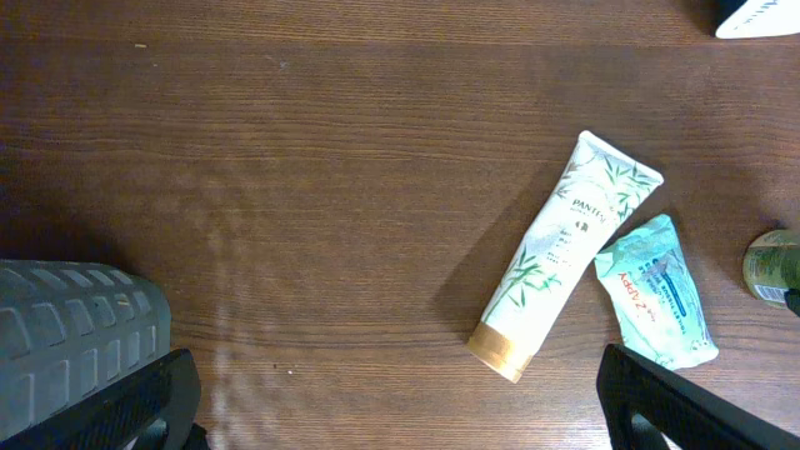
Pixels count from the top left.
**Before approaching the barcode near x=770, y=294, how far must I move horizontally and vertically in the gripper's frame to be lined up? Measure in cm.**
right 30.5, down 12.4

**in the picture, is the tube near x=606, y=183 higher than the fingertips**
yep

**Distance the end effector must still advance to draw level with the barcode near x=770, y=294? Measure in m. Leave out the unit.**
0.203

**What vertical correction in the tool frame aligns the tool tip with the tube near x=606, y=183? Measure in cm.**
down 4.2

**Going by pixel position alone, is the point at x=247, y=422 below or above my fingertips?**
below

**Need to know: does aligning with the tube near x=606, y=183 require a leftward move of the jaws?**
nope

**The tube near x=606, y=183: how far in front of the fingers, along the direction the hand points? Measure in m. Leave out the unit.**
0.243

